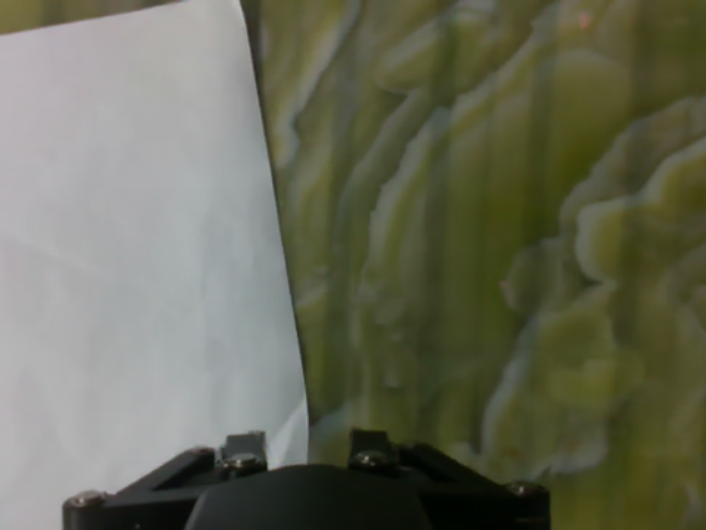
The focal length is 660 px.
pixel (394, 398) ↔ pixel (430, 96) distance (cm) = 12.6
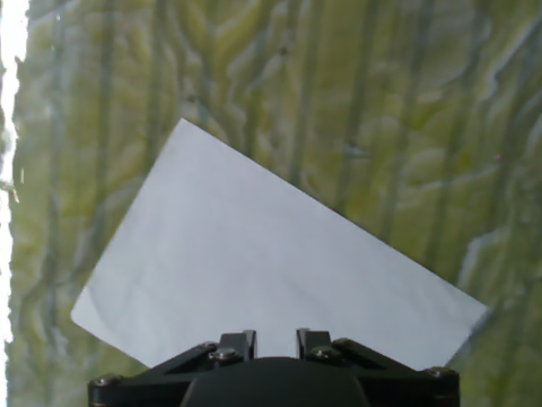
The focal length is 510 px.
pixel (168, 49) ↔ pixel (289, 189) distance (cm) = 14.5
